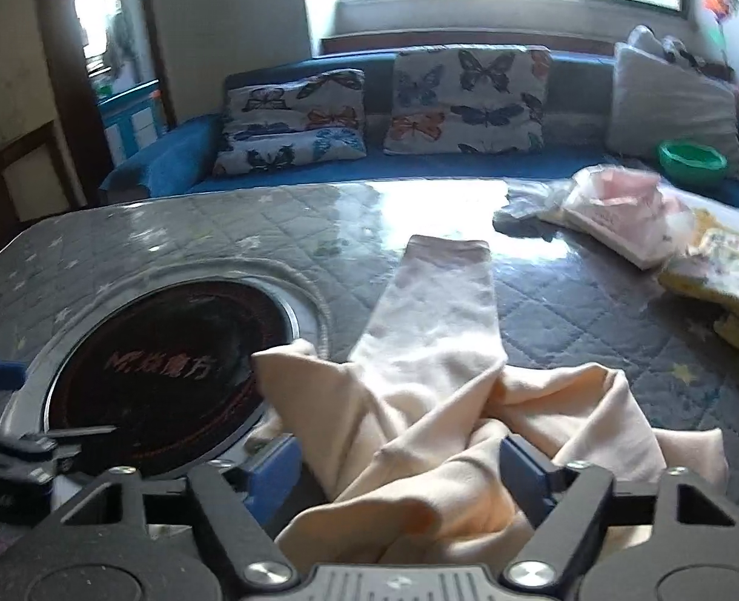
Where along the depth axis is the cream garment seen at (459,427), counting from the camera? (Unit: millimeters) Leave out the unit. 197
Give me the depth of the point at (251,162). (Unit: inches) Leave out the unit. 63.8
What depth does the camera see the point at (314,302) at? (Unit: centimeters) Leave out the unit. 37.1
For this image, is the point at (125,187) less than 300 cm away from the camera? yep
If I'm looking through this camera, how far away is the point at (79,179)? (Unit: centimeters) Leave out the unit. 229.6
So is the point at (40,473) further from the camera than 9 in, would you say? nope
